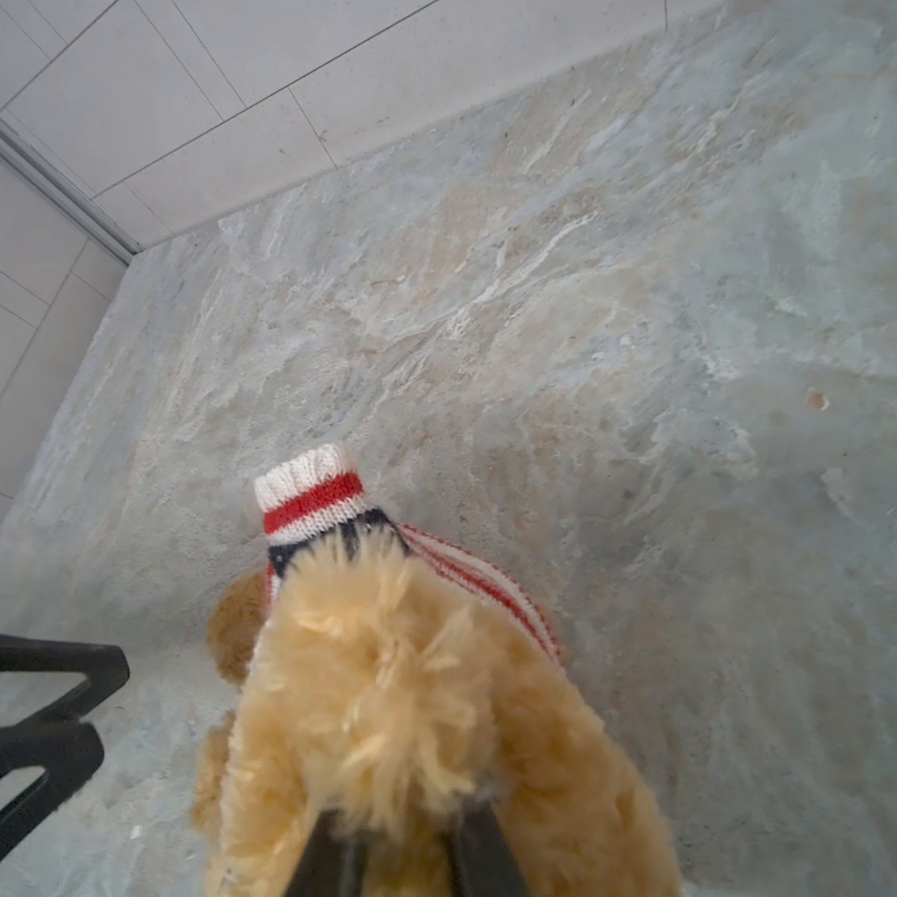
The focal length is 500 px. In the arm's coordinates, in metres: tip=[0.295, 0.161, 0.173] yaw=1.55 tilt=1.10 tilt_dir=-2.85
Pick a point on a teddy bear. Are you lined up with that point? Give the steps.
Teddy bear: at (399, 755)
Where the gripper would land if lowered straight down: (584, 790)
Offset right in the picture ≈ 0.015 m, after correcting for the viewing angle (in raw pixels, the point is left of the landing spot)
Offset up in the picture ≈ 0.000 m
Picture right, in the arm's axes = (cos(yaw), sin(yaw)) = (cos(1.55), sin(1.55)) = (0.021, 1.000)
Picture up, in the arm's axes = (-sin(yaw), cos(yaw)) = (-1.000, 0.021)
Move = offset right × picture right + offset up × picture up = 0.015 × (0.021, 1.000) + 0.000 × (-1.000, 0.021) = (0.000, 0.015) m
Target = tip + move = (0.295, 0.161) + (0.000, 0.015) = (0.295, 0.176) m
Length of the move = √(0.000² + 0.015²) = 0.015 m
Lined up (within 0.02 m)? 0.015 < 0.02, so yes
